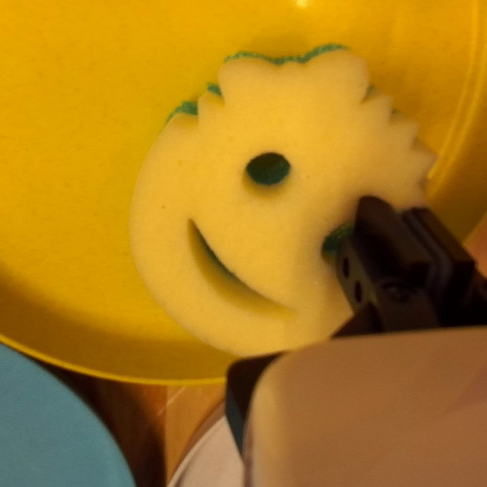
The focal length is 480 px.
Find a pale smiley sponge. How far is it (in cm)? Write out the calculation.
Location: (291, 142)
Edge pixels: (185, 329), (363, 61)
Span in the image = sqrt((363 - 185)^2 + (329 - 61)^2) = 322 px
Physical span ≈ 10.2 cm
Distance from the camera = focal length * physical span / span in the image = 480 * 10.2 / 322 = 15.2 cm
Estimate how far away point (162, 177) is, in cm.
15.2
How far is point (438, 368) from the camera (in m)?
0.07
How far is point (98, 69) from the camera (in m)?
0.17
